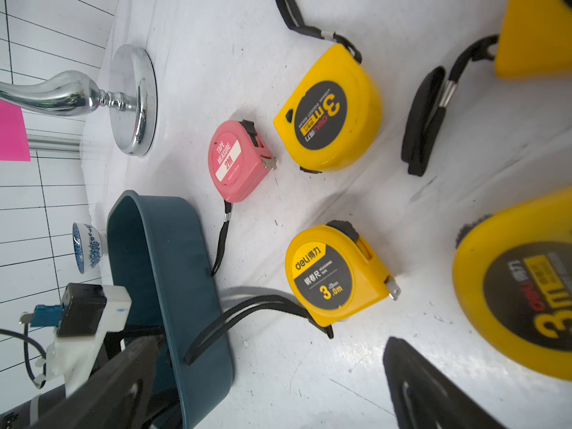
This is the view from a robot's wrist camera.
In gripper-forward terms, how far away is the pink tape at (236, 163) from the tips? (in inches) 5.2
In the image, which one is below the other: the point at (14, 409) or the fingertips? the point at (14, 409)
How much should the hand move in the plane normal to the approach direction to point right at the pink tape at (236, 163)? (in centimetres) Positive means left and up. [+2.9, +3.4]
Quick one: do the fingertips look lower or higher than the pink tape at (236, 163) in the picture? lower
